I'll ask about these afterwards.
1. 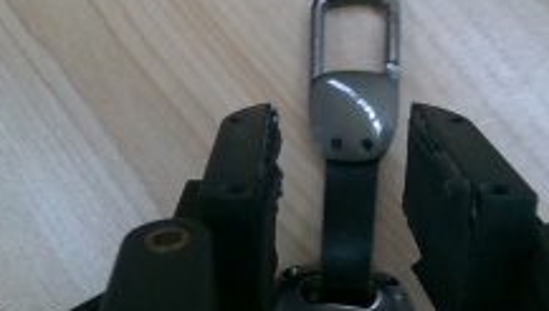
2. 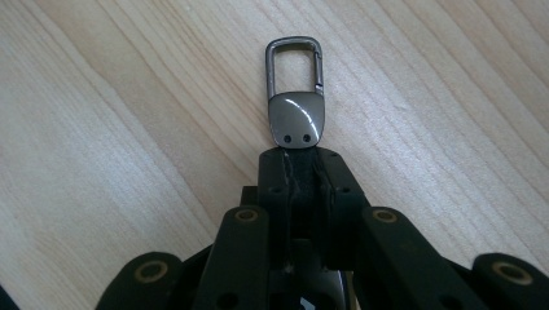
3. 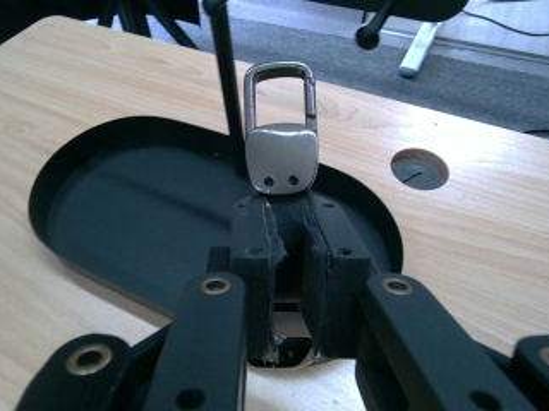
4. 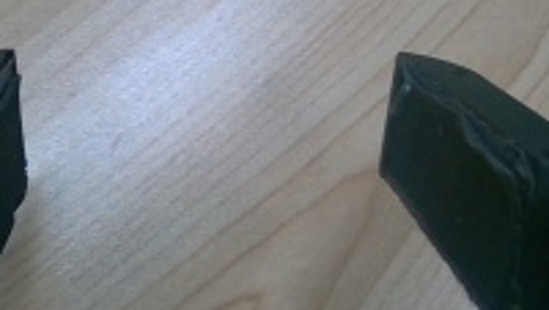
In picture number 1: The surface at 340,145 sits 0.124 m from the camera.
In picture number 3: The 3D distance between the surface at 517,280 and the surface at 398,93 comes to 1.265 m.
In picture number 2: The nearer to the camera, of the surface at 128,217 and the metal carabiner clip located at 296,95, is the metal carabiner clip located at 296,95.
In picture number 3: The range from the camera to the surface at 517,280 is 0.278 m.
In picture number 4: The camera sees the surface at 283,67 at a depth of 0.142 m.
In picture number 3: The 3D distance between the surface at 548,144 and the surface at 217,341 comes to 0.406 m.
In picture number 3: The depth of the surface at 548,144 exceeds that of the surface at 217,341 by 0.301 m.
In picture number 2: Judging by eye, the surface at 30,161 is 0.115 m from the camera.
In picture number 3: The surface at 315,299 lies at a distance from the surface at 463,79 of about 1.616 m.
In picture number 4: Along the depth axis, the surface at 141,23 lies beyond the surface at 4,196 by 0.049 m.
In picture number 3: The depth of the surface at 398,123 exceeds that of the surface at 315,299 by 0.291 m.
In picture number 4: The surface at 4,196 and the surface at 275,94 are 0.069 m apart.
